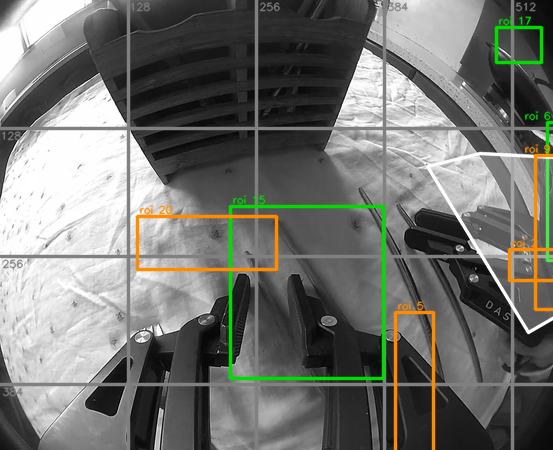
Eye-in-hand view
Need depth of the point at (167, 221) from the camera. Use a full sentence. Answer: The point at (167, 221) appears at a camera distance of 138 millimetres.
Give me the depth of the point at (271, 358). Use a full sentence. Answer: In this image, the depth of the point at (271, 358) is roughly 108 millimetres.
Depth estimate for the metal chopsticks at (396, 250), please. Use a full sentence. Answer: The z-distance from the camera to the metal chopsticks at (396, 250) is 139 millimetres.
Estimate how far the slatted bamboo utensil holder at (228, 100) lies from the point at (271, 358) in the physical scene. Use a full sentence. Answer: The direct distance between the point at (271, 358) and the slatted bamboo utensil holder at (228, 100) works out to 154 millimetres.
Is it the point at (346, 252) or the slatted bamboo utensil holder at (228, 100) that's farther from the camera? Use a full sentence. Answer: Of the pair the point at (346, 252) and the slatted bamboo utensil holder at (228, 100), the one farther out is the point at (346, 252).
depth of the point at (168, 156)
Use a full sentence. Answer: The point at (168, 156) sits 130 millimetres from the camera.
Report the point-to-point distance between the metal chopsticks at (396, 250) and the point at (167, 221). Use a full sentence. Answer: As the crow flies, the metal chopsticks at (396, 250) to the point at (167, 221) is 169 millimetres.
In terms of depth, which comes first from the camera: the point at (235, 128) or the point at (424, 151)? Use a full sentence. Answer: Of the point at (424, 151) and the point at (235, 128), the one nearer the lens is the point at (235, 128).
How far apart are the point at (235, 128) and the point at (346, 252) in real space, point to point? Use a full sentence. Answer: The direct distance between the point at (235, 128) and the point at (346, 252) works out to 110 millimetres.
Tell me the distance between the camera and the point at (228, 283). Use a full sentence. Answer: As far as I can tell, the point at (228, 283) is 125 millimetres from the camera.
